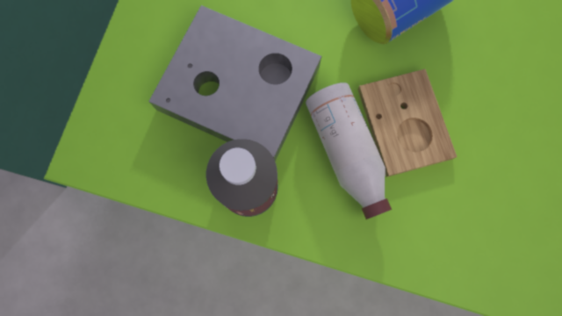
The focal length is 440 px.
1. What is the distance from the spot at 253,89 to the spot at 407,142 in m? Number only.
0.19
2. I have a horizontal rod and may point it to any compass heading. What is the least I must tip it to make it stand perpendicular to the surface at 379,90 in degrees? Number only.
90
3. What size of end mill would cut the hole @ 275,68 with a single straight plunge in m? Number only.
0.04
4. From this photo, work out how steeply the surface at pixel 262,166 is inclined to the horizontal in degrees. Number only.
53
